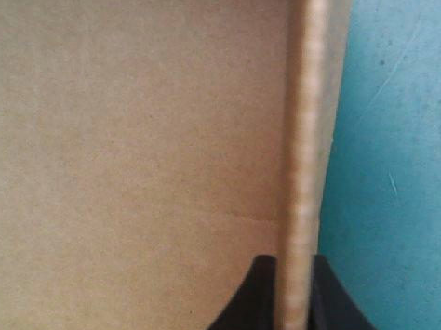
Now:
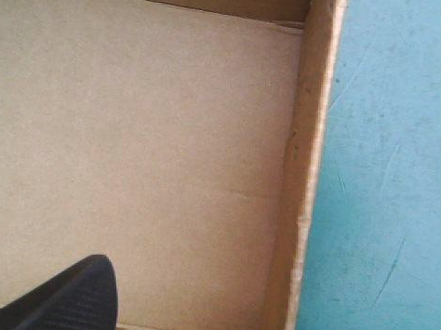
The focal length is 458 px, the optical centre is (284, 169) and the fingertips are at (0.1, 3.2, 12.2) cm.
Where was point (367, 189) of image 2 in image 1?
[424, 190]
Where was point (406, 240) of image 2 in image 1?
out of view
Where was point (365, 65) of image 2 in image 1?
[416, 41]
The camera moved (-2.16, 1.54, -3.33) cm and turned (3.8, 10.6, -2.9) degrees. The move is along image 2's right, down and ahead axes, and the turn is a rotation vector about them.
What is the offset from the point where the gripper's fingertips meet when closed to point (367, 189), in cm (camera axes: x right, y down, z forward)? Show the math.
Same point in image 1: (424, 190)
Lens distortion: small
With the camera's turn undone = (424, 190) rotated by (-3.8, -10.6, 2.9) degrees = (334, 224)
Shift in y = 224 - 189 = 35 px
Pixels from centre = 224 - 169 = 55 px
Depth = (focal length * move down - pixels from centre * move ahead) / shift = (458 * 1.54 - 55 * (-3.33)) / 35 = (705.32 - (-183.15)) / 35 = 888.47 / 35 = 25.4 cm
Right of the camera = (x - centre x) * depth / focal length = (367 - 284) * 25.4 / 458 = 4.6 cm
Down from the camera = (y - centre y) * depth / focal length = (189 - 169) * 25.4 / 458 = 1.1 cm
From the fingertips = (right, down, depth) - fingertips = (4.6, 1.1, 25.4) - (0.1, 3.2, 12.2) = (4.5, -2.1, 13.2) cm
If I closed now, would that point be between the fingertips? no
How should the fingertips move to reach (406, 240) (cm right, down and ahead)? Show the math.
Same point in image 1: out of view, so can't triangulate
Estimated depth ~ 25.6 cm
Right of the camera = (x - centre x) * depth / focal length = (406 - 284) * 25.6 / 458 = 6.8 cm
Down from the camera = (y - centre y) * depth / focal length = (240 - 169) * 25.6 / 458 = 4.0 cm
From the fingertips = (right, down, depth) - fingertips = (6.8, 4.0, 25.6) - (0.1, 3.2, 12.2) = (6.7, 0.8, 13.4) cm
If I closed now, would that point be between the fingertips? no
